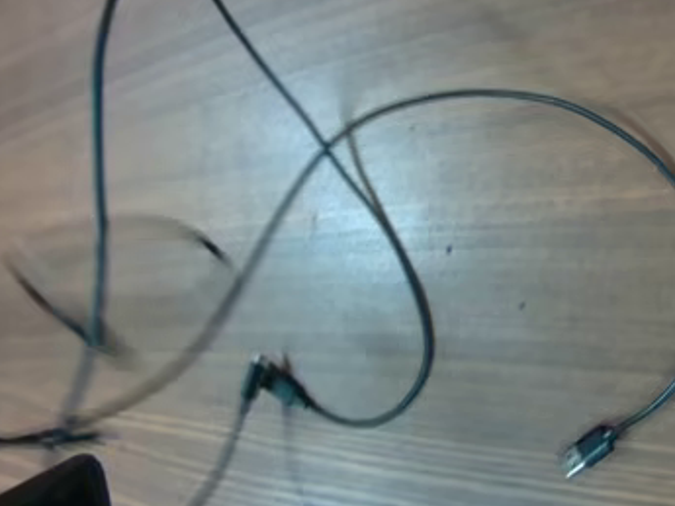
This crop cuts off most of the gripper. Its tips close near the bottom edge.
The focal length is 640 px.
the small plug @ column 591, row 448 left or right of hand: Right
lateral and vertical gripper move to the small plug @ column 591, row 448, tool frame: 0.087 m right, 0.155 m down
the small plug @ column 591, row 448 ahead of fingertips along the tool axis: 0.187 m
